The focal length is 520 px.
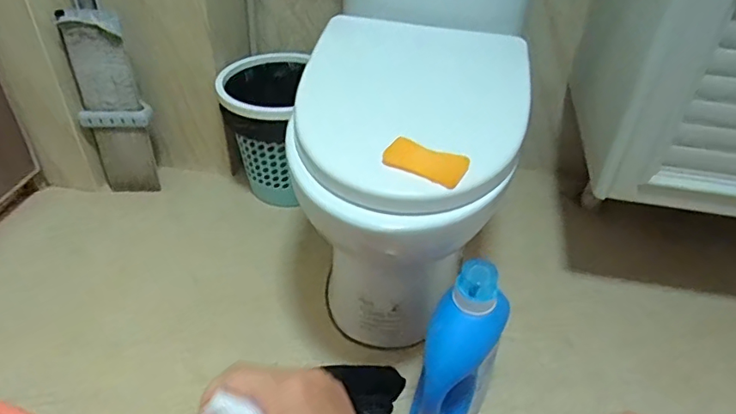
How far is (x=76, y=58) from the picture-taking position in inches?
41.09

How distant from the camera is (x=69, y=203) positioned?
3.857ft

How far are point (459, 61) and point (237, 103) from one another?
0.432 m

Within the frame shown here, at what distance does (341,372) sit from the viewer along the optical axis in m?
0.849

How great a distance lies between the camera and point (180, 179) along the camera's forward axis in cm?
120.9

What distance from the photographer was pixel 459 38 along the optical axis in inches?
35.29

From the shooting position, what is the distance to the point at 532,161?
1318mm

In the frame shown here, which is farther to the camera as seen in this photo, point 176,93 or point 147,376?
point 176,93

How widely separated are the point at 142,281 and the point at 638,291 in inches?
38.75

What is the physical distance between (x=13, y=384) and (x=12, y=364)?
0.139 ft

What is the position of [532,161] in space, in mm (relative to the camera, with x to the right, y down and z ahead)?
(425, -118, 1320)

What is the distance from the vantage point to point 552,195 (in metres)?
1.257

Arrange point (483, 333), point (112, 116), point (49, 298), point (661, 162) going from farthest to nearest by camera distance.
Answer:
point (112, 116)
point (49, 298)
point (661, 162)
point (483, 333)

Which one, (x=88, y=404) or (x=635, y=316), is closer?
(x=88, y=404)

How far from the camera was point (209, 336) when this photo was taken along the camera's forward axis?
93.8 cm

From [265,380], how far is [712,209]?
0.807 meters

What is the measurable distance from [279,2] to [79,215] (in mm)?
649

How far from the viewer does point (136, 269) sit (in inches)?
41.11

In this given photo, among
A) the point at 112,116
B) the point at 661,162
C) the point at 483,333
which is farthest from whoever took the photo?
the point at 112,116

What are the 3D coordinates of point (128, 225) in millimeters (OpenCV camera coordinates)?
(-499, 39, 1122)

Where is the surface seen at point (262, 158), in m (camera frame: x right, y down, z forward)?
(-0.218, -0.101, 1.104)

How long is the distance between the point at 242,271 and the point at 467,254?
475 millimetres

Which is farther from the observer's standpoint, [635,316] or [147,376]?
[635,316]
